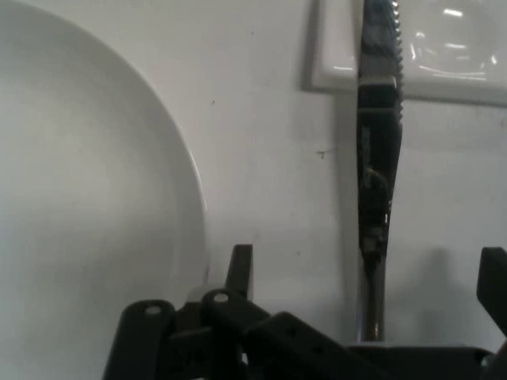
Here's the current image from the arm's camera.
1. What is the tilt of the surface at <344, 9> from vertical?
approx. 82 deg
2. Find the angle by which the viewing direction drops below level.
approx. 86 deg
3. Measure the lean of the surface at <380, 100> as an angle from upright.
approx. 81 deg
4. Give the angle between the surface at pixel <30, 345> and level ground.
approx. 4 deg
